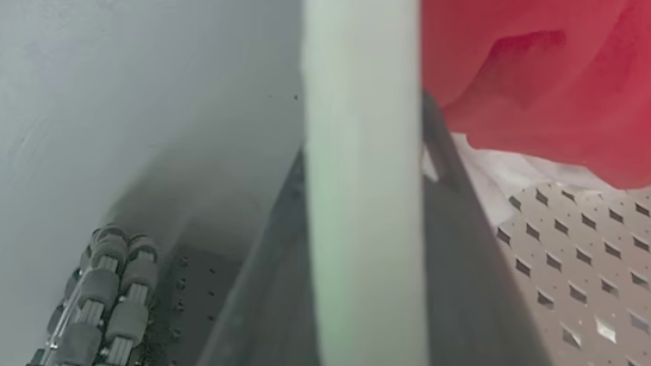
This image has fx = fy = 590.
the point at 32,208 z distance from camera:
46.4 cm
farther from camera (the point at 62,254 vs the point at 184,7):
The point at 62,254
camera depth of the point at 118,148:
45.1 cm
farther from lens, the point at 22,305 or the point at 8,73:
The point at 22,305
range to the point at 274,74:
43.6 cm
